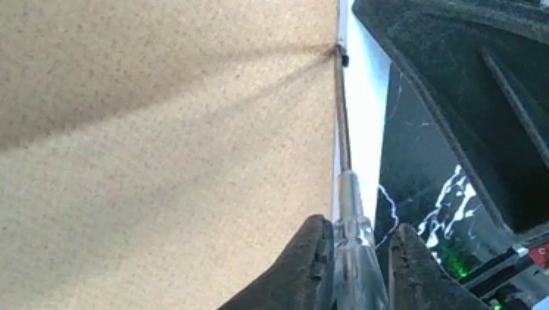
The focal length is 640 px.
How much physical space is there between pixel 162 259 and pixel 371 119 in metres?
0.081

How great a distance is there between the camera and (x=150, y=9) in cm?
15.6

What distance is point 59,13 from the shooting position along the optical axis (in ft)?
0.480

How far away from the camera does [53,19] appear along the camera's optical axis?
146 mm

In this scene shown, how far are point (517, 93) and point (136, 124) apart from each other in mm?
99

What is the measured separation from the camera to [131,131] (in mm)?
173

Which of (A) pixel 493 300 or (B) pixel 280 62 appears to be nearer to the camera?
(B) pixel 280 62

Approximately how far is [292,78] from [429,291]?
0.345 feet

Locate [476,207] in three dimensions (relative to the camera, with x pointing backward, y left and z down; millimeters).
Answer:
(-344, -113, 30)

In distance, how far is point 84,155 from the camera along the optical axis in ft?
0.559

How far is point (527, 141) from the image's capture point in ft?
0.537

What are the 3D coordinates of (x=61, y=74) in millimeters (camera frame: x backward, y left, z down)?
(-155, 48, -19)

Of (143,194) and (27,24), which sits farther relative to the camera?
(143,194)

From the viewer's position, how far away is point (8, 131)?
0.514 feet

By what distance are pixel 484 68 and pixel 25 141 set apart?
4.52 inches

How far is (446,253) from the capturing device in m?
0.358

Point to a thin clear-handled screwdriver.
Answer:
(361, 282)

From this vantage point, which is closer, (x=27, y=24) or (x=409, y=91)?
(x=27, y=24)
